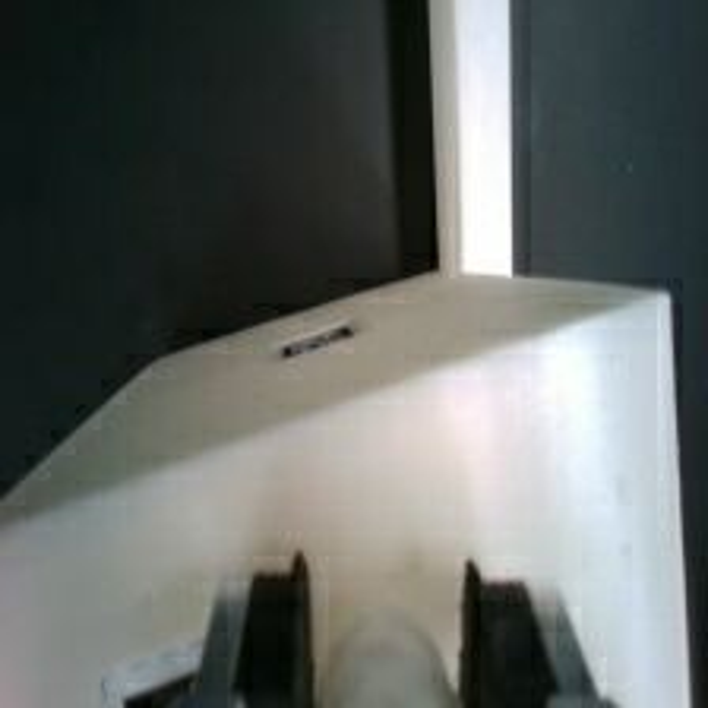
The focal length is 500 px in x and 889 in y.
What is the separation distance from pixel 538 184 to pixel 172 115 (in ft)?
0.511

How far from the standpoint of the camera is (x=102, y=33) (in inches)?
7.28

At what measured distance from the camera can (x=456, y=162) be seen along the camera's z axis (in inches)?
7.58

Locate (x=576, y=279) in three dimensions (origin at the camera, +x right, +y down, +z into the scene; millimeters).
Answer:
(102, -18, 235)

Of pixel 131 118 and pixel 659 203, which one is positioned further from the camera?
pixel 659 203

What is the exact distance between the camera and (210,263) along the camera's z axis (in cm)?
20.5

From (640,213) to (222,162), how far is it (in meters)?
0.189

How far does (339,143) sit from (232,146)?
0.141ft

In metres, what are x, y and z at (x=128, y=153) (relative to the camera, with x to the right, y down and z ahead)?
(-0.089, -0.042, 0.193)

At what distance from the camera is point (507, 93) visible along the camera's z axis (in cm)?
18.7

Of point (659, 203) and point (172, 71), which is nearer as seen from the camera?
point (172, 71)

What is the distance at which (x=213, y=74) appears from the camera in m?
0.193

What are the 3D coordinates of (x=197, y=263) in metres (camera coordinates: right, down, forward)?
(-0.066, -0.019, 0.204)

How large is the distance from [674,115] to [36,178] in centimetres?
27.1

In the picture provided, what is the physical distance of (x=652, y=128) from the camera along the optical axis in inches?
9.00

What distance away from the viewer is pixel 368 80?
20.3cm

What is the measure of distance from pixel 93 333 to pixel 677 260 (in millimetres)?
266

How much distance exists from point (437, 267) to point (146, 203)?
121mm

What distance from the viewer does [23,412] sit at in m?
0.203

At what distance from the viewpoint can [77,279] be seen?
0.198 meters
